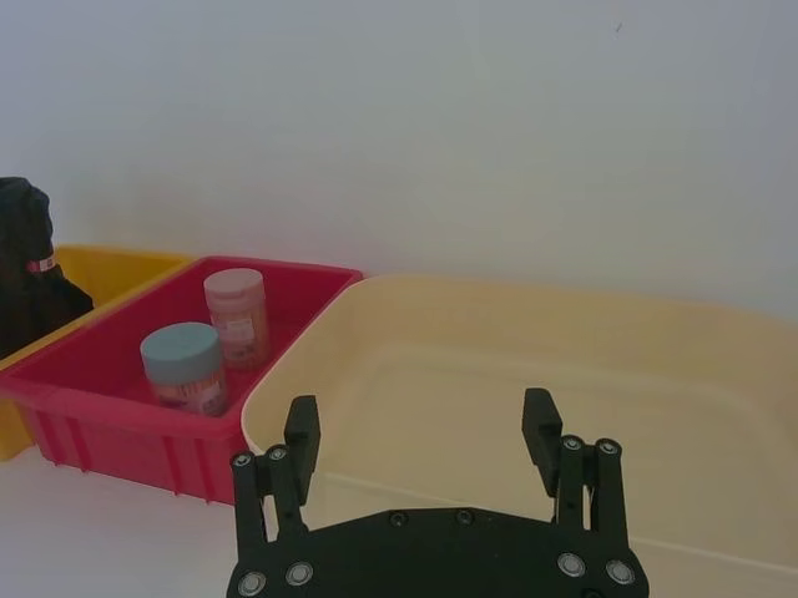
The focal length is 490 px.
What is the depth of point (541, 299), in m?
0.422
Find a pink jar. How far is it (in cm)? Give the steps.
Location: (233, 292)
Endpoints: (231, 270), (247, 368)
Span in the image = sqrt((247 - 231)^2 + (368 - 270)^2) = 99 px
Physical span ≈ 8.9 cm
Depth = focal length * physical span / span in the image = 490 * 8.9 / 99 = 44.1 cm
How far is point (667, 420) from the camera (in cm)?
37.8
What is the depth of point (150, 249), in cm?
54.2
